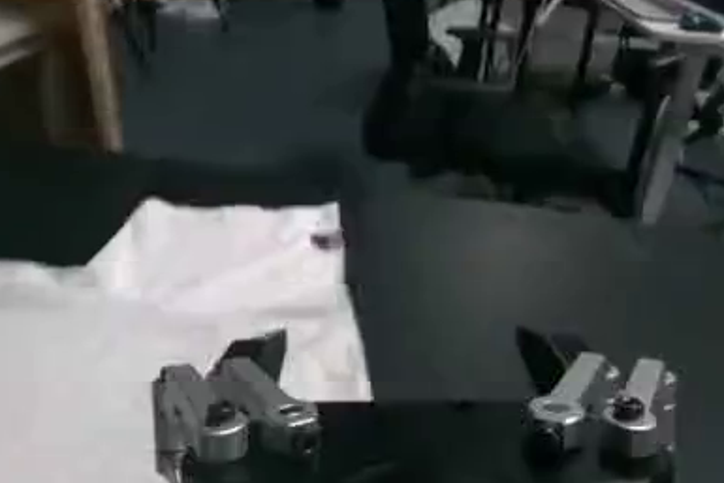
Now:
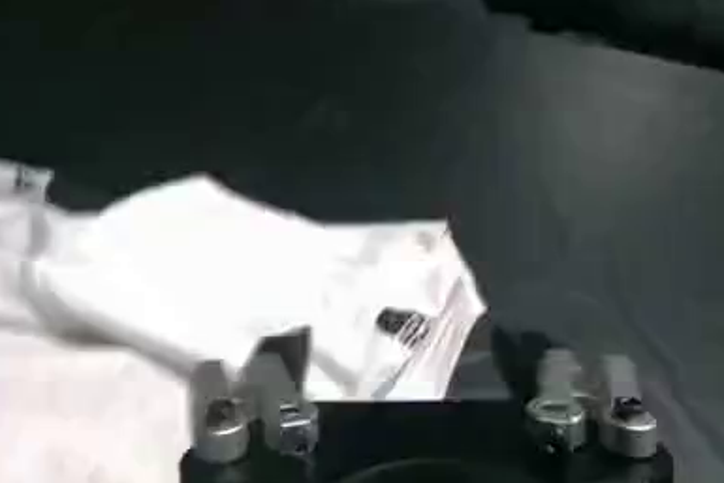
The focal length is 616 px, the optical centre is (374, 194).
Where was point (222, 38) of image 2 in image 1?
[92, 223]
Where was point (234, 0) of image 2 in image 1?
[105, 183]
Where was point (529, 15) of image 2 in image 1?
[408, 163]
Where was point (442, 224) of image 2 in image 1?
hidden
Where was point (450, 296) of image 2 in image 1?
hidden
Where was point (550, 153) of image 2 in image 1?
[424, 309]
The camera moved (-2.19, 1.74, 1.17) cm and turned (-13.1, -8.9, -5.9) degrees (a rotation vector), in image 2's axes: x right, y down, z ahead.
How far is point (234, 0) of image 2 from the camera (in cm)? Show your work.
Match in image 1: (105, 183)
Lens distortion: small
With the camera's turn undone = (105, 183) rotated by (13.1, 8.9, 5.9) degrees = (215, 21)
Parallax in y = 21 − 0 = 21 px
Pixels from centre = 21 − 194 = -173 px
Depth = (focal length × move down − pixels from centre × move ahead) ÷ parallax = (616 × 1.74 − (-173) × 1.17) ÷ 21 = (1071.84 − (-202.41)) ÷ 21 = 1274.25 ÷ 21 = 60.7 cm
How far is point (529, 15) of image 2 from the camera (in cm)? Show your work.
Match in image 1: (408, 163)
Lens distortion: small
With the camera's turn undone = (408, 163) rotated by (13.1, 8.9, 5.9) degrees = (520, 24)
Parallax in x = 520 − 529 = -9 px, too small to triangulate
Depth ≈ 156.7 cm
